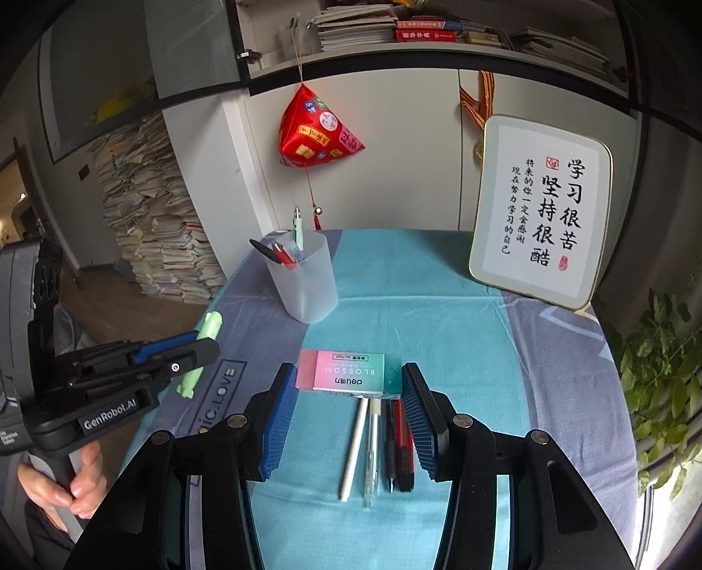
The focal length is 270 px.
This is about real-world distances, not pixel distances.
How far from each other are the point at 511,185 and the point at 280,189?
598 millimetres

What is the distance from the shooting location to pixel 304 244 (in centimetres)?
32.3

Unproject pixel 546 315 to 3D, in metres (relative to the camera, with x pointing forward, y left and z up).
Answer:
(0.284, -0.258, -0.020)

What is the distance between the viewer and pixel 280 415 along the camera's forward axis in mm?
89

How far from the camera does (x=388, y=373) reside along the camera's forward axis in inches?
4.60

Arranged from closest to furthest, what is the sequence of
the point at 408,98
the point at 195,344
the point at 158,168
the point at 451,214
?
the point at 195,344
the point at 408,98
the point at 451,214
the point at 158,168

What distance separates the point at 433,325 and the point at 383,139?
46.3 cm

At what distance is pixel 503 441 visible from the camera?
0.225ft

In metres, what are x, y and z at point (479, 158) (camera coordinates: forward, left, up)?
(0.510, -0.301, 0.324)

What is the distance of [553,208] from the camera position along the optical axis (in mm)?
261

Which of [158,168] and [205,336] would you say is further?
[158,168]

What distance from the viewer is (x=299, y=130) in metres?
0.441

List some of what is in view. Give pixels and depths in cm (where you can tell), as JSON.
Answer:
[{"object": "plant", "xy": [662, 373]}, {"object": "framed calligraphy board", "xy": [539, 228], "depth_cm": 27.9}, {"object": "pink-to-teal eraser", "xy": [346, 368], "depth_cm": 11.9}]

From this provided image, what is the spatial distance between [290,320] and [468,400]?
23.6cm

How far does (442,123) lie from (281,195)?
0.468m

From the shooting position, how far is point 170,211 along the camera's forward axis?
0.871 m

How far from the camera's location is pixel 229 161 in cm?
59.1

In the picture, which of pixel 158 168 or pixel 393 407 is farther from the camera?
pixel 158 168
